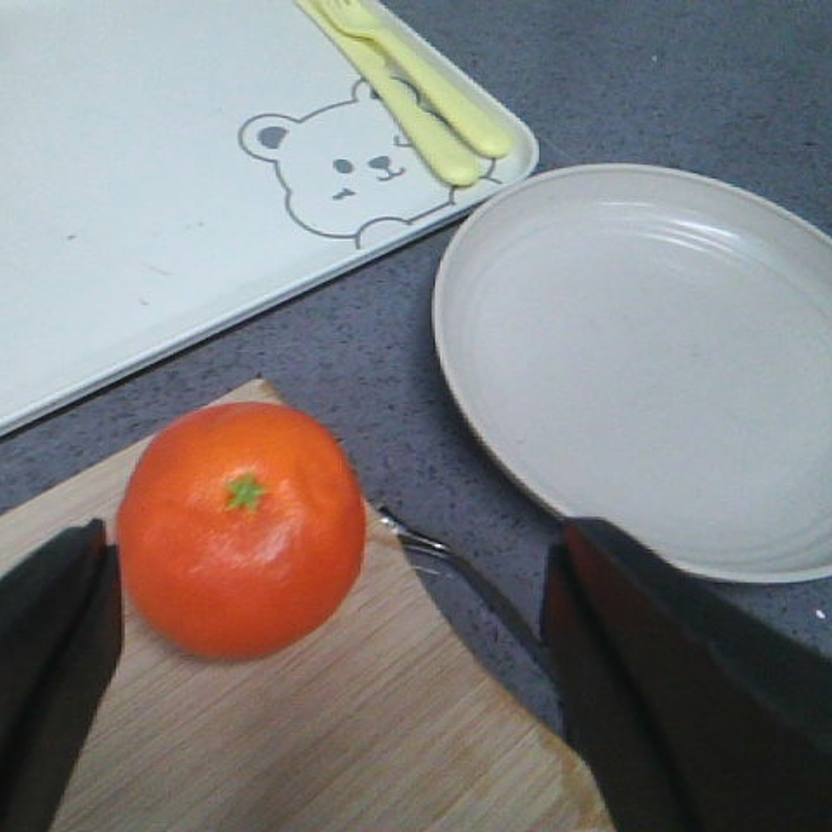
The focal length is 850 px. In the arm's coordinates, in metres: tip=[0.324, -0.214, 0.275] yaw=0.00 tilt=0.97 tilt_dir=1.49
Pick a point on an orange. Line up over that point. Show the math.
Orange: pixel (241, 524)
Spot straight below the gripper: (246, 802)
Offset right in the image ≈ -0.009 m
Offset up in the image ≈ 0.056 m
Image right, in the arm's axes = (cos(yaw), sin(yaw)) = (cos(0.00), sin(0.00)) = (1.000, 0.000)
Image up, in the arm's axes = (-sin(yaw), cos(yaw)) = (0.000, 1.000)
Move = offset right × image right + offset up × image up = -0.009 × (1.000, 0.000) + 0.056 × (0.000, 1.000) = (-0.009, 0.056) m
Goal = tip + move = (0.324, -0.214) + (-0.009, 0.056) = (0.315, -0.158) m
Length of the move = √((-0.009)² + 0.056²) = 0.057 m
Lined up to begin with (within 0.02 m)? 0.057 ≥ 0.02, so no
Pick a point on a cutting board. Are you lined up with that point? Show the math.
Cutting board: pixel (99, 181)
Spot straight below the gripper: (246, 802)
Offset right in the image ≈ -0.080 m
Offset up in the image ≈ 0.247 m
Image right, in the arm's axes = (cos(yaw), sin(yaw)) = (cos(0.00), sin(0.00)) = (1.000, 0.000)
Image up, in the arm's axes = (-sin(yaw), cos(yaw)) = (0.000, 1.000)
Move = offset right × image right + offset up × image up = -0.080 × (1.000, 0.000) + 0.247 × (0.000, 1.000) = (-0.080, 0.247) m
Goal = tip + move = (0.324, -0.214) + (-0.080, 0.247) = (0.244, 0.033) m
Length of the move = √((-0.080)² + 0.247²) = 0.260 m
Lined up (within 0.02 m)? 0.260 ≥ 0.02, so no
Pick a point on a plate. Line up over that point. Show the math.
Plate: pixel (663, 347)
Spot straight below the gripper: (246, 802)
Offset right in the image ≈ 0.161 m
Offset up in the image ≈ 0.177 m
Image right, in the arm's axes = (cos(yaw), sin(yaw)) = (cos(0.00), sin(0.00)) = (1.000, 0.000)
Image up, in the arm's axes = (-sin(yaw), cos(yaw)) = (0.000, 1.000)
Move = offset right × image right + offset up × image up = 0.161 × (1.000, 0.000) + 0.177 × (0.000, 1.000) = (0.161, 0.177) m
Goal = tip + move = (0.324, -0.214) + (0.161, 0.177) = (0.485, -0.037) m
Length of the move = √(0.161² + 0.177²) = 0.239 m
Lined up to begin with (within 0.02 m)? 0.239 ≥ 0.02, so no
